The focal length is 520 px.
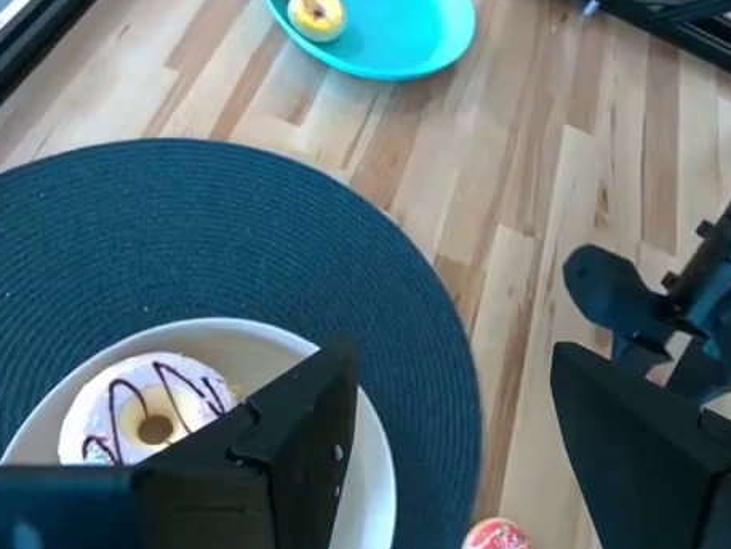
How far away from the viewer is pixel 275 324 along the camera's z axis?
35.6 cm

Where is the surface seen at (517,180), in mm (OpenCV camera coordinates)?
(138, -86, 459)

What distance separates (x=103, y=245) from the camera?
355 millimetres

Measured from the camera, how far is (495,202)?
44.3 cm

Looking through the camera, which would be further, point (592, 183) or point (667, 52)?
point (667, 52)

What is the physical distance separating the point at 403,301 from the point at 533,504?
16.8 cm

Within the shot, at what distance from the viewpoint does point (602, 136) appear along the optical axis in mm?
507

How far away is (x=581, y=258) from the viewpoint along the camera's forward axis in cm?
32.5

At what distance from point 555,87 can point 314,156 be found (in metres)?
0.28

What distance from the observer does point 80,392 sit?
281 mm

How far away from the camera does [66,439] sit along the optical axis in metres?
0.27

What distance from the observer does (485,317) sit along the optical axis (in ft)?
1.30

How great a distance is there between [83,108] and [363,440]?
1.017ft

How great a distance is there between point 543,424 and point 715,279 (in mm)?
158

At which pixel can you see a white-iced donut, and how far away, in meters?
(152,420), 0.288 meters

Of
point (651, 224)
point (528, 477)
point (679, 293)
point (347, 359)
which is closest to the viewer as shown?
point (347, 359)

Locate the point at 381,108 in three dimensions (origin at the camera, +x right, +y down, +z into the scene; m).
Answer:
(0.015, -0.146, 0.458)

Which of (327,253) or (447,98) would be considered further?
(447,98)
